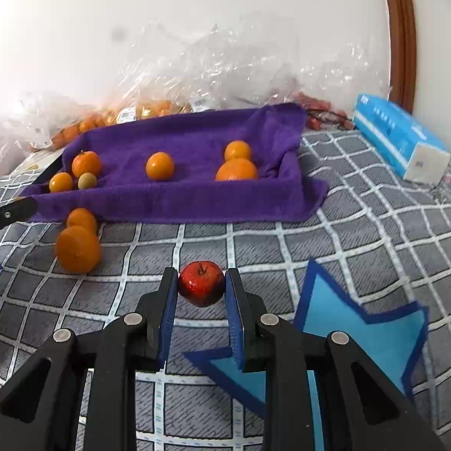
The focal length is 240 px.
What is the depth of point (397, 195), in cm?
17.9
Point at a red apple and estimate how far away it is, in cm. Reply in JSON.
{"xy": [201, 284], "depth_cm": 10.9}
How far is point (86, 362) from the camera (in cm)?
6.3
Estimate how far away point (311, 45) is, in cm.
37.1
